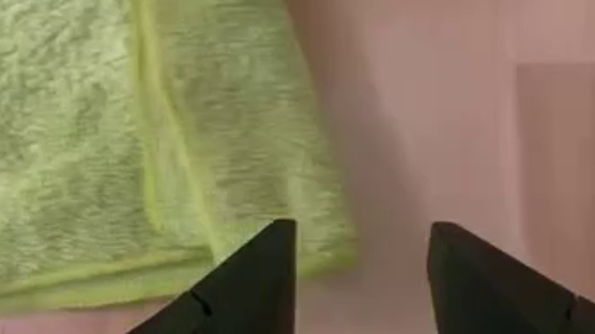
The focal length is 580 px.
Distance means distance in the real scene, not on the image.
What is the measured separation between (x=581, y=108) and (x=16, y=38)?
18.2 cm

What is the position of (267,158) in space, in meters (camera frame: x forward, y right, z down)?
(0.163, -0.008, -0.003)

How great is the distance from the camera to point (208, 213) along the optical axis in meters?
0.162

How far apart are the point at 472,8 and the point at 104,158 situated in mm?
122

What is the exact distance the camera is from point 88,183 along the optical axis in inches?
7.18

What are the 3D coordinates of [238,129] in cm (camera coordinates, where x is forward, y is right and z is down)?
(16.6, -1.7, -1.1)

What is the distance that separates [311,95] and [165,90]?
0.044 metres

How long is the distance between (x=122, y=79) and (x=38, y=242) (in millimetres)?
57

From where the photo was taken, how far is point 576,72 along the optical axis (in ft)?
0.530

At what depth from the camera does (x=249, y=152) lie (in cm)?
16.4

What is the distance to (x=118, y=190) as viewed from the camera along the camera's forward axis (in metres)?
0.180

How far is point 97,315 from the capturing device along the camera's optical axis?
179 millimetres

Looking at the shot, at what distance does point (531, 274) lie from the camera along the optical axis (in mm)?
82

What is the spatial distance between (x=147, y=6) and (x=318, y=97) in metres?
0.060

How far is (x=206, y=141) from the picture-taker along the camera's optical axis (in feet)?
0.546

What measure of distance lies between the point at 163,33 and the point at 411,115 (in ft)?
0.256

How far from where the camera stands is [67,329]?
180mm

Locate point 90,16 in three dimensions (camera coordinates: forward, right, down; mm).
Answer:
(194, -69, -50)
